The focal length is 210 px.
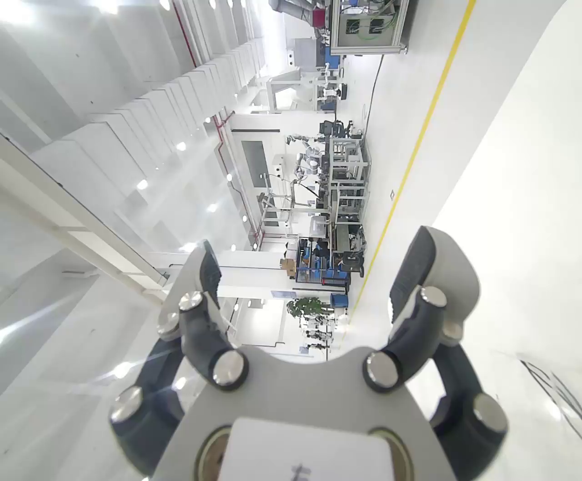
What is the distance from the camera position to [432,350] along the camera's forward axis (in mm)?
76

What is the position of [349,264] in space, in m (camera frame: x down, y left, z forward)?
(0.839, -0.870, 4.260)

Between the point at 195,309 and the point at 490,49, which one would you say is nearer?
the point at 195,309

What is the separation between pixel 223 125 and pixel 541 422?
7.05 m

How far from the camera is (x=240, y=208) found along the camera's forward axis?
738.7 cm

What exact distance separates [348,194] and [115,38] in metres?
5.05

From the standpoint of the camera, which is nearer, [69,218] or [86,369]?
[69,218]

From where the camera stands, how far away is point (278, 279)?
524.3 centimetres

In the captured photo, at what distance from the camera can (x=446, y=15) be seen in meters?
1.61

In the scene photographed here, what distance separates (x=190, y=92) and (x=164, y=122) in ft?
3.15

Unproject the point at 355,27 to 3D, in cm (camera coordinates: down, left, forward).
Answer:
(-219.8, -52.7, 225.7)

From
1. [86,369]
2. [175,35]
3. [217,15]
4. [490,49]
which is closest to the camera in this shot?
[490,49]

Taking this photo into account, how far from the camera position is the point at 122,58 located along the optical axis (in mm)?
3740

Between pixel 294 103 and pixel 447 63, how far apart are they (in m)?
5.79

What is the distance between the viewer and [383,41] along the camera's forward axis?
2.31 metres

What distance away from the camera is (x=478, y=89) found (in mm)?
1299

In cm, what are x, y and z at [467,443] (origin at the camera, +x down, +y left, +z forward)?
(6.8, -5.0, 6.3)

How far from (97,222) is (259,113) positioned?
16.906 feet

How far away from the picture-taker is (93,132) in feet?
8.98

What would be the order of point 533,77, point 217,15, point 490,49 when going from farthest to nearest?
point 217,15 > point 490,49 > point 533,77

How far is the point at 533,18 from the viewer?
3.096 ft

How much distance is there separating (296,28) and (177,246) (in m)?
6.93

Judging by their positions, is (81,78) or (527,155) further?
(81,78)
